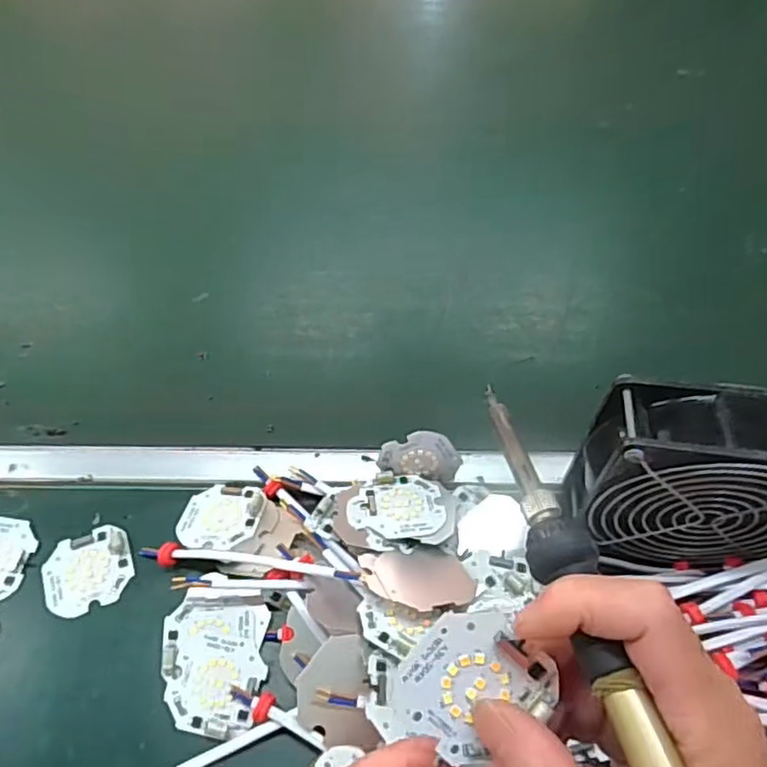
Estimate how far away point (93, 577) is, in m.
0.365
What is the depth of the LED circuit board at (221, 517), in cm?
38.1
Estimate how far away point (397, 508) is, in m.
0.370
